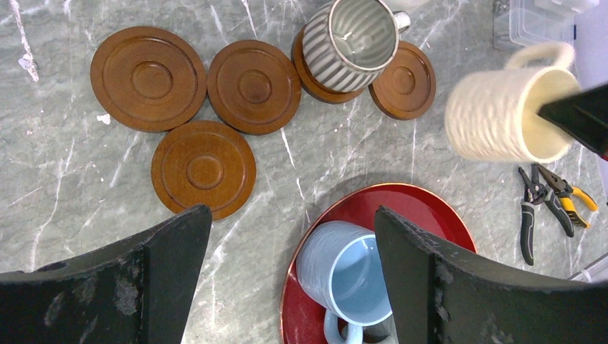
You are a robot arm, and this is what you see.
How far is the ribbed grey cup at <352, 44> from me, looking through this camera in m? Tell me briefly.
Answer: It's roughly 0.378 metres from the lens.
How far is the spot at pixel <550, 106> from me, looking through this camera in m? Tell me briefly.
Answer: It's roughly 0.304 metres from the lens.
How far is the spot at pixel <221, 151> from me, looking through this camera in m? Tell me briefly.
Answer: It's roughly 0.342 metres from the lens.
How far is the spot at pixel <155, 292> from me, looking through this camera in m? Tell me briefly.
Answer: It's roughly 0.096 metres from the lens.
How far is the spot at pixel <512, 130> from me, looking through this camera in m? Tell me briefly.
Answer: It's roughly 0.276 metres from the lens.
